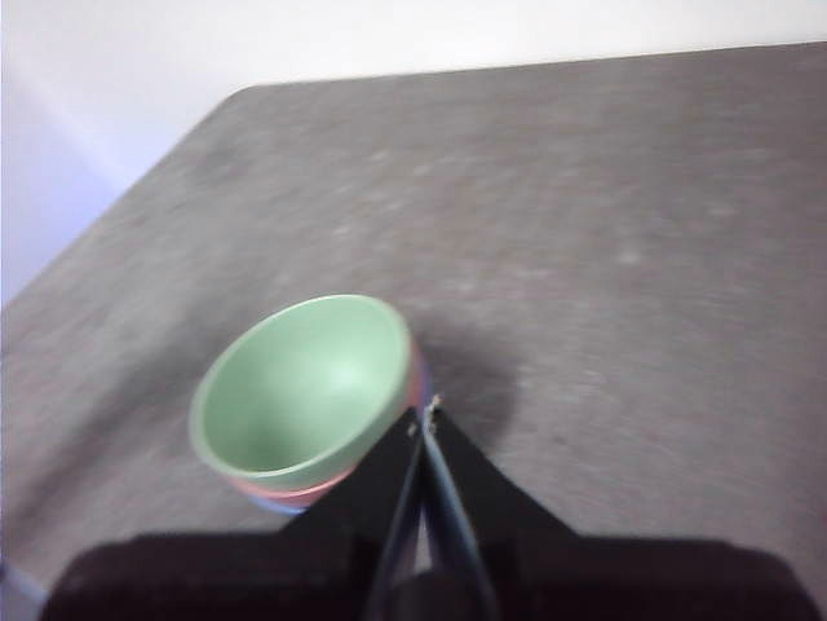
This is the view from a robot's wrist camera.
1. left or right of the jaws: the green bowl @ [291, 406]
left
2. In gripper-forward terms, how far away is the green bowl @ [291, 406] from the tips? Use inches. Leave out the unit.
10.9
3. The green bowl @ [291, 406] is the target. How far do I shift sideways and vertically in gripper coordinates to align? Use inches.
left 4.0 / down 6.3
